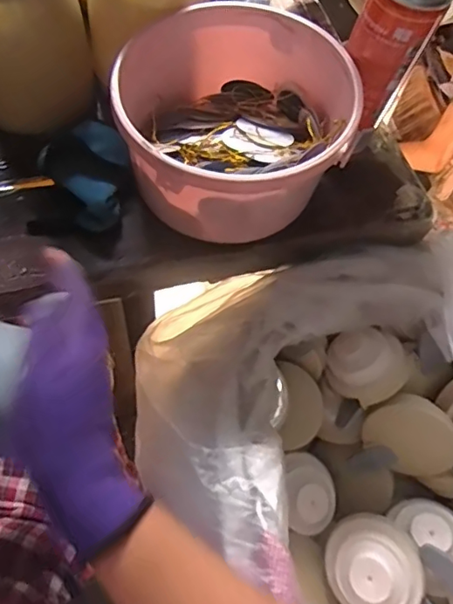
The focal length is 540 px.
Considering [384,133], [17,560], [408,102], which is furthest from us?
[408,102]

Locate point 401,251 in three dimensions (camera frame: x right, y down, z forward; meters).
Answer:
(0.186, -0.057, 0.600)

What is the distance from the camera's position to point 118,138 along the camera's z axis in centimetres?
56.6

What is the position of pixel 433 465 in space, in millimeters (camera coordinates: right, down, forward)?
(200, 155, 593)

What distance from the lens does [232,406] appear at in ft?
1.70

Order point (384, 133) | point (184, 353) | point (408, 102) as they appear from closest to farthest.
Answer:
point (184, 353)
point (384, 133)
point (408, 102)

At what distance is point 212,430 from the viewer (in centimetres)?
51.3

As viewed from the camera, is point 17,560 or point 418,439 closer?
point 17,560

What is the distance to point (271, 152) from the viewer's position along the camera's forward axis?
0.51m

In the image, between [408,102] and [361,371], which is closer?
[361,371]

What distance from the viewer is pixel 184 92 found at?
22.55 inches

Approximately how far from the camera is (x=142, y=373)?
55.6 cm

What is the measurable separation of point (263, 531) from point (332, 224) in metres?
0.29

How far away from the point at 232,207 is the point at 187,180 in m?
0.06

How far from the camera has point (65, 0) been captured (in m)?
0.49

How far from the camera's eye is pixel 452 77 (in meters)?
1.10

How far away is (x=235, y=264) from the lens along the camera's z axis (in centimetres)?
57.0

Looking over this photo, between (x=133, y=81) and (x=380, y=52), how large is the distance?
24.2 centimetres

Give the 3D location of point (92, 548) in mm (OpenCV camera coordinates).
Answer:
(-75, 131, 312)

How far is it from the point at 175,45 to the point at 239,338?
299mm

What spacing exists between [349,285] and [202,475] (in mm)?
233

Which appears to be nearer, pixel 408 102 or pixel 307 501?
pixel 307 501

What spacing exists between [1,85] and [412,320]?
507 mm
